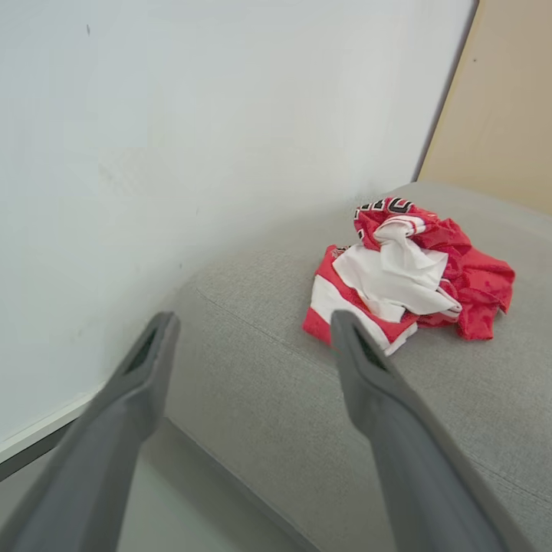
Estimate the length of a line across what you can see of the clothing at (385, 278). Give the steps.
Actual size ≈ 20.7 cm
Endpoints: (325, 253), (492, 325)
Apparent size = √((492 − 325)² + (325 − 253)²) = 182 px
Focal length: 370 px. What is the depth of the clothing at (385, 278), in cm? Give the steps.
Depth = focal length × actual size / apparent size = 370 × 20.7 / 182 = 42.1 cm
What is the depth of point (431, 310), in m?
0.389
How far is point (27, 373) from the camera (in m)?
0.534
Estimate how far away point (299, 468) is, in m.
0.422
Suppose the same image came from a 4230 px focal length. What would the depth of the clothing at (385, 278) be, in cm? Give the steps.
Depth = focal length × actual size / apparent size = 4230 × 20.7 / 182 = 481.1 cm
